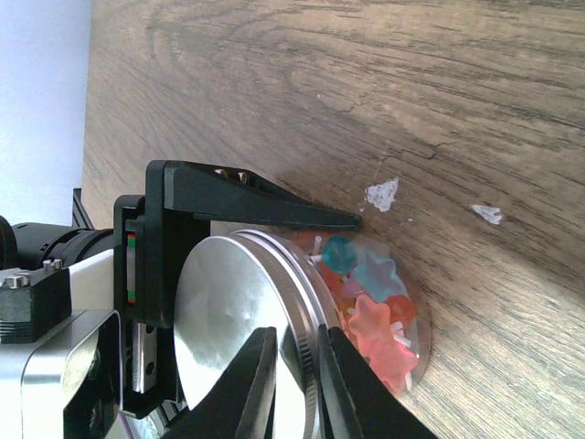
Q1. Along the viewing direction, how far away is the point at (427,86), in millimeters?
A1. 132

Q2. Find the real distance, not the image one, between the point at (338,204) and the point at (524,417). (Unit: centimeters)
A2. 10.4

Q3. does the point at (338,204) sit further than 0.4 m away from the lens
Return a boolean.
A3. false

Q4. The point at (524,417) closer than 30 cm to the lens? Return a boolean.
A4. true

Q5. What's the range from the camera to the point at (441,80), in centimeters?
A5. 12.8

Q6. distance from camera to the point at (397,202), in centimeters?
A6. 14.5

